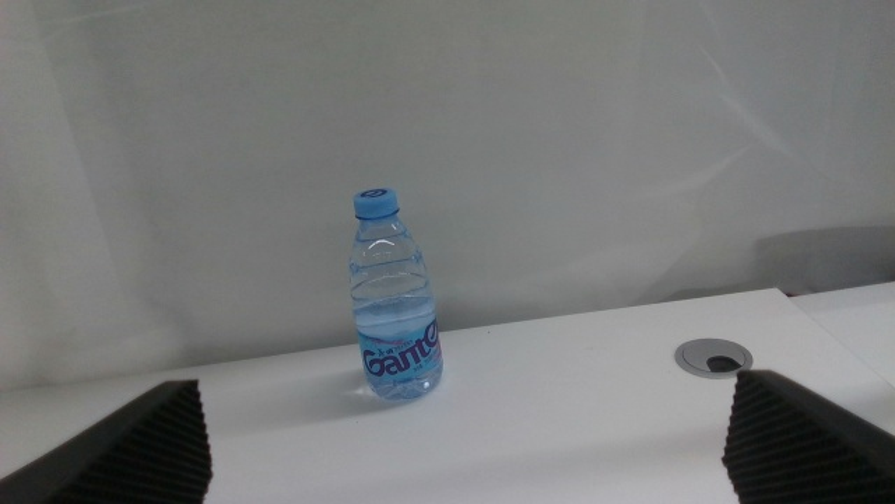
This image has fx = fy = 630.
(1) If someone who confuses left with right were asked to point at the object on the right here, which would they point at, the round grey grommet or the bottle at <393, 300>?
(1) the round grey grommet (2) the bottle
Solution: (2)
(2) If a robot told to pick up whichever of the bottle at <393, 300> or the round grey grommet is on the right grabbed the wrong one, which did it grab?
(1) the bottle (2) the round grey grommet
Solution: (1)
